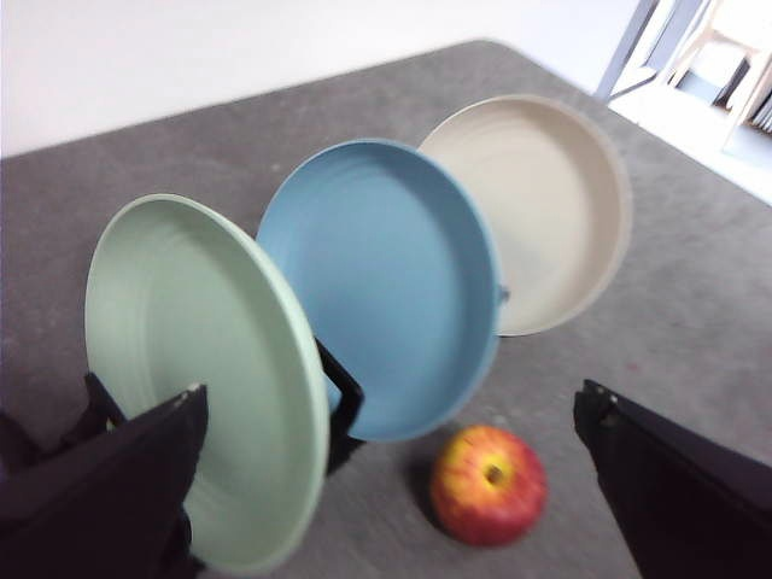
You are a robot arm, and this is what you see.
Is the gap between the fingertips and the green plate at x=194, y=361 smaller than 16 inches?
yes

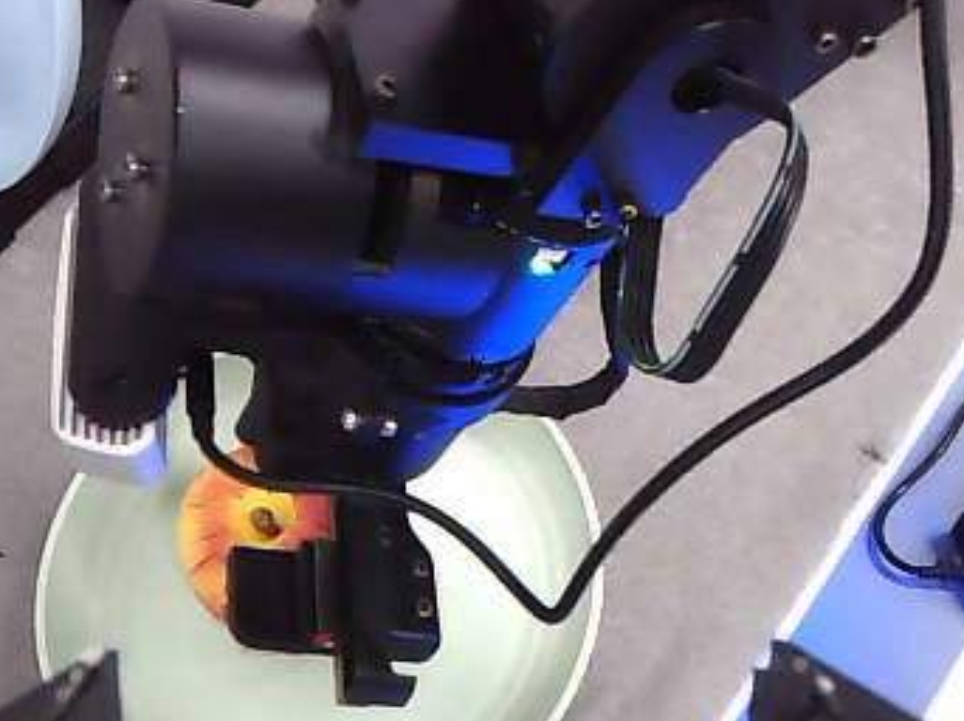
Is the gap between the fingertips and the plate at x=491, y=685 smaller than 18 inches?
yes

